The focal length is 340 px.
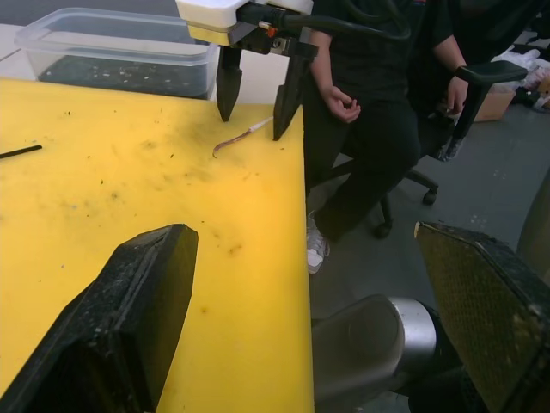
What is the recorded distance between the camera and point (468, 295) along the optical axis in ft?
0.246

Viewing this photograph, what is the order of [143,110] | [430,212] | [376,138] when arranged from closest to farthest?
[143,110], [376,138], [430,212]

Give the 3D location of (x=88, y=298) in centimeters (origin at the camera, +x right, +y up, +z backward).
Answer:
(-3.4, -1.7, -6.1)

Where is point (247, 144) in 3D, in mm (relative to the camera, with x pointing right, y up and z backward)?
(-26, 56, -309)

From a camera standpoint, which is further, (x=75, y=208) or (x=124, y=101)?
(x=124, y=101)

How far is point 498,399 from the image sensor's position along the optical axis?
6.4 cm

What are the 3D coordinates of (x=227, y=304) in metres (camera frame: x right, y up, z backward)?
(-0.028, -0.055, -0.190)

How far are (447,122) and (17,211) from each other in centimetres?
128.6

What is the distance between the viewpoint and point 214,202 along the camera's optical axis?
0.820 feet

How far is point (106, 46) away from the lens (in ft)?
1.128

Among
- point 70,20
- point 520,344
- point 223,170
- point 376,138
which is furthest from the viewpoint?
point 376,138

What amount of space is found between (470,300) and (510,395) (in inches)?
0.73

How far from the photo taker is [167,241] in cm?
7.8

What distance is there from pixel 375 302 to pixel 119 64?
1.216 feet

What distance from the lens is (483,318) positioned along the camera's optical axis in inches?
2.75

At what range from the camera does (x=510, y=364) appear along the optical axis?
0.204 feet

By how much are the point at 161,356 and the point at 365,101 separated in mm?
993

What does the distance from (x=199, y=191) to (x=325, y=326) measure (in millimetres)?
241

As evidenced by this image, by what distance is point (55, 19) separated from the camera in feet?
1.359

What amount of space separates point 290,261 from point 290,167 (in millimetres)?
101

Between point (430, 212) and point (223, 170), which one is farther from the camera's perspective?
point (430, 212)

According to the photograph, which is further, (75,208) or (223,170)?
(223,170)

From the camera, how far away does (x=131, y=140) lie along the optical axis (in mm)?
296
